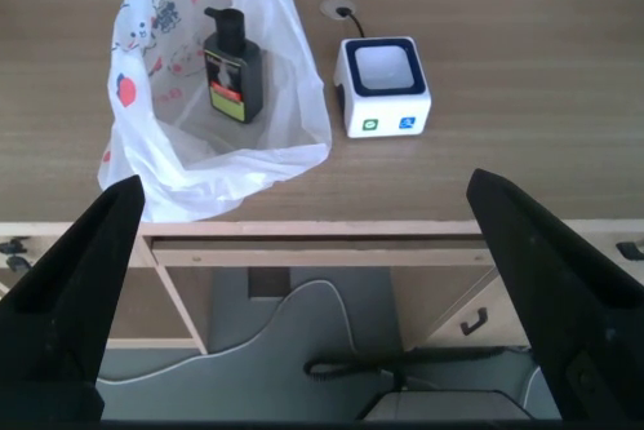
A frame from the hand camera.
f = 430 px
Which side, left or right, should the arm veer to avoid clipping the drawer handle?
[A] right
[B] left

B

If this photo were rotated a quarter turn clockwise, would the drawer handle end up above or below the bottle at x=231, y=53?
[A] above
[B] below

B

Rotating the picture 90 degrees counterclockwise, which would sit farther left, the drawer handle or the bottle at x=231, y=53?
[A] the drawer handle
[B] the bottle

B

Suppose the wrist-camera picture is spun 180 degrees. Of the drawer handle or the bottle at x=231, y=53, which ends up closer to the image's top?
[A] the drawer handle
[B] the bottle

A

